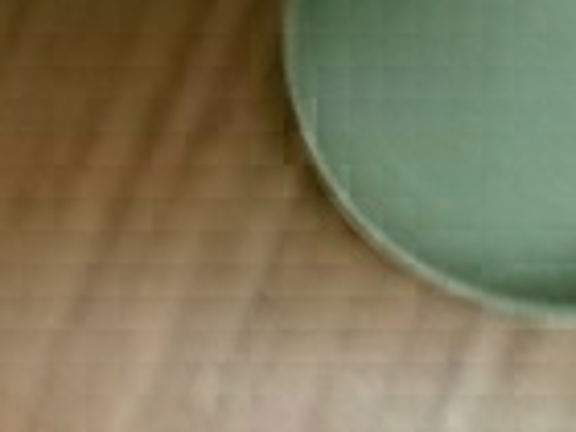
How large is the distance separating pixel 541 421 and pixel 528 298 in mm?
41

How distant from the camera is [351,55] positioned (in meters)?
0.316

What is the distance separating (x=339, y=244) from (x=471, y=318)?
0.036m

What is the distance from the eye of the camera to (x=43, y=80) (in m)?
0.321

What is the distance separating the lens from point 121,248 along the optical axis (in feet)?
1.046

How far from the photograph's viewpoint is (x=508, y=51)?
0.319m

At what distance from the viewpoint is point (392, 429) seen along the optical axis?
317mm

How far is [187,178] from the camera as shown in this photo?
32.1 centimetres

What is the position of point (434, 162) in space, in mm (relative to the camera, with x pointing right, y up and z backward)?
(35, 13, -317)

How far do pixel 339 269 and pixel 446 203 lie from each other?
0.099 ft

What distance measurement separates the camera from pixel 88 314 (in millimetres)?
317

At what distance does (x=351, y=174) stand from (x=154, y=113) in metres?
0.052

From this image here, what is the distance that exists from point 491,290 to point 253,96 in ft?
0.251

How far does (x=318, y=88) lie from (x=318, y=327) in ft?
0.192

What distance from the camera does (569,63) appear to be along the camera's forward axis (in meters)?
0.319

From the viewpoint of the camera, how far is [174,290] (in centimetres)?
31.8

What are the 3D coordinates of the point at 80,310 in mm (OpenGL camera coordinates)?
(-52, -24, -317)

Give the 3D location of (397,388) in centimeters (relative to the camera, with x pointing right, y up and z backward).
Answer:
(2.6, -4.2, -31.8)
